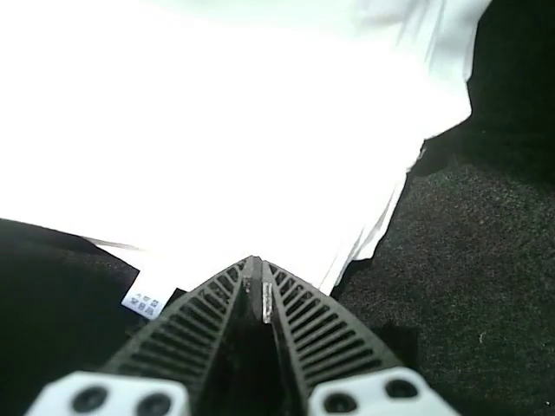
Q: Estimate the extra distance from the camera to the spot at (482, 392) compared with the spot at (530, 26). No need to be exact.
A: 0.03 meters
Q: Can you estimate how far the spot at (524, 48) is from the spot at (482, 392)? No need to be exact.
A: 0.14 meters
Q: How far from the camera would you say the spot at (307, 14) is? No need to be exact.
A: 0.14 meters
